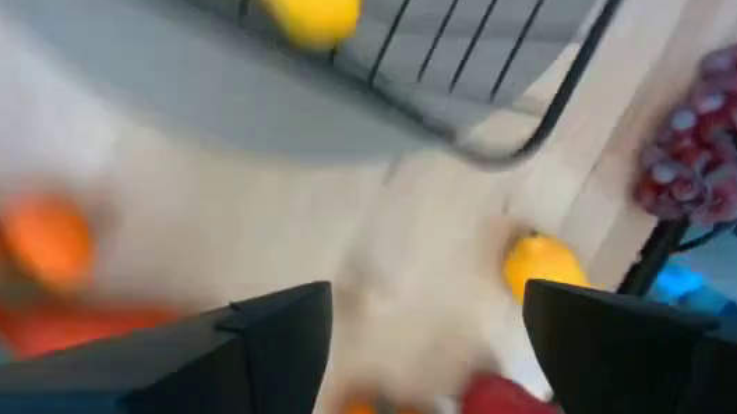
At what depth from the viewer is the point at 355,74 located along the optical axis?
256 millimetres

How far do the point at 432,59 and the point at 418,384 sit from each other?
0.239 metres

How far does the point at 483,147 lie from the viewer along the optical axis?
0.296 meters

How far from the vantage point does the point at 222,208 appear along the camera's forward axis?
10.20 inches

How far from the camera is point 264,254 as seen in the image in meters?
0.275

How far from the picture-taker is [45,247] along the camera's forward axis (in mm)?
208

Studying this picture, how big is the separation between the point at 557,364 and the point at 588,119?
0.264 meters

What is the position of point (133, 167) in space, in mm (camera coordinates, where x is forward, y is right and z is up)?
(239, -122, 20)

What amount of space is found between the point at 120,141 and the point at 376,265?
16.4 centimetres

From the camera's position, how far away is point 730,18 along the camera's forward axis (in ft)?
1.054

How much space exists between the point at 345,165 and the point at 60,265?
15.3 cm

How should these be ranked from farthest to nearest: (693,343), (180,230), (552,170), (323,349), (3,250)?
(552,170) > (180,230) > (3,250) > (323,349) > (693,343)

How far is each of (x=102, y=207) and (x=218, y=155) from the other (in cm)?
6.5

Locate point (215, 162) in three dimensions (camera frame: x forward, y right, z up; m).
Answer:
(0.250, -0.083, 0.024)

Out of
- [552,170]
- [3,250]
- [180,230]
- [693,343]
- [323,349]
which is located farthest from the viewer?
[552,170]

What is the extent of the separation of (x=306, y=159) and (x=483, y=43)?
126mm

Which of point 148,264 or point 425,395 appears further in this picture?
point 425,395

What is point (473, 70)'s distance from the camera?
27.5cm

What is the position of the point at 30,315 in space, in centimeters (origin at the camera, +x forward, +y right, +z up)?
(22.3, -16.7, -5.4)

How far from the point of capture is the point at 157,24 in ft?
0.725

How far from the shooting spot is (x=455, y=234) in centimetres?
31.1

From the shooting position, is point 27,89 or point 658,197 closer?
point 27,89

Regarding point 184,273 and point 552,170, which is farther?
point 552,170
